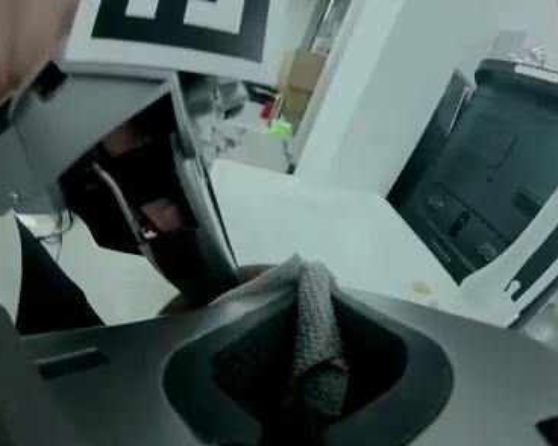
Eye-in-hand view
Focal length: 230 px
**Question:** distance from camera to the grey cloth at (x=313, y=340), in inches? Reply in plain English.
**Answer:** From the lens, the grey cloth at (x=313, y=340) is about 2.7 in away.

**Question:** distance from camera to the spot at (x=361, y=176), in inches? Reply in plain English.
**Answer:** From the lens, the spot at (x=361, y=176) is about 23.5 in away.

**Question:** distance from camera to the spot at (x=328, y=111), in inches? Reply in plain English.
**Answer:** From the lens, the spot at (x=328, y=111) is about 23.5 in away.

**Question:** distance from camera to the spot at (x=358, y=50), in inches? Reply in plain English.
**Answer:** From the lens, the spot at (x=358, y=50) is about 18.2 in away.

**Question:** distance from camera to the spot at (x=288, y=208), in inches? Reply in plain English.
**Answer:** From the lens, the spot at (x=288, y=208) is about 20.1 in away.

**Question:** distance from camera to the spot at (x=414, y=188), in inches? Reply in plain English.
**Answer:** From the lens, the spot at (x=414, y=188) is about 28.2 in away.

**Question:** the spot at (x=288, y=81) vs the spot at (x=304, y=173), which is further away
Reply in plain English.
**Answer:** Of the spot at (x=288, y=81) and the spot at (x=304, y=173), the one sitting further away is the spot at (x=288, y=81).

